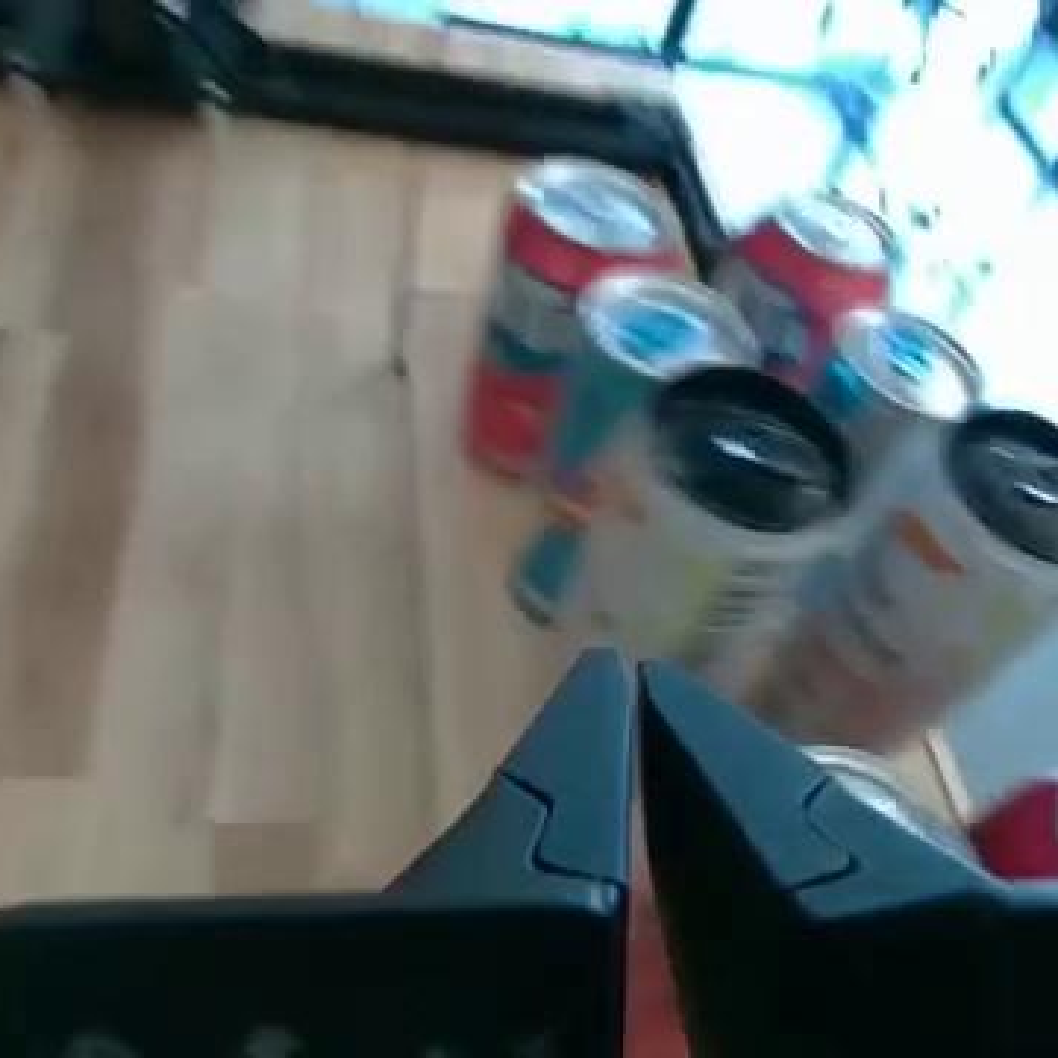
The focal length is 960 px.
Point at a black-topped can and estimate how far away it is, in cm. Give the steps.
Position in the image: (724, 471)
Endpoints: (601, 488), (824, 552)
Size in the image = sqrt((824 - 601)**2 + (552 - 488)**2) = 232 px
Physical size ~ 5.6 cm
Depth = focal length * physical size / size in the image = 960 * 5.6 / 232 = 23.2 cm
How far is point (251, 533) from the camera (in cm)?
42.2
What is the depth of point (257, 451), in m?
0.45
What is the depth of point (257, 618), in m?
0.40
